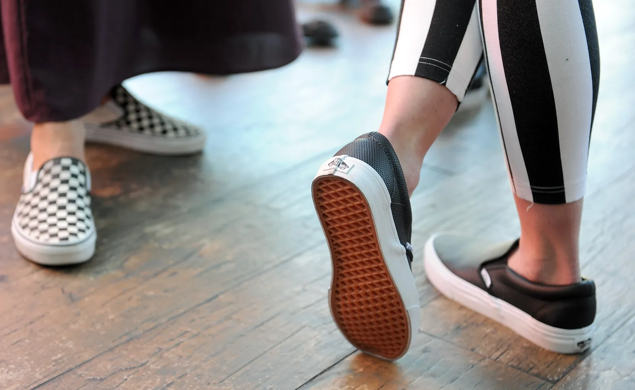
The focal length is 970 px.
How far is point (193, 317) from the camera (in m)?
1.402
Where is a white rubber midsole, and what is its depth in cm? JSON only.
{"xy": [382, 229], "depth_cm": 115.6}
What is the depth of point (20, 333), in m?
1.348
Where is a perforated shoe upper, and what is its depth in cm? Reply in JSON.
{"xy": [390, 176], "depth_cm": 116.3}
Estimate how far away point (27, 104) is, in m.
1.587
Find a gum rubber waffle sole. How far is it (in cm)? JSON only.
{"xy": [360, 272], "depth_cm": 120.5}
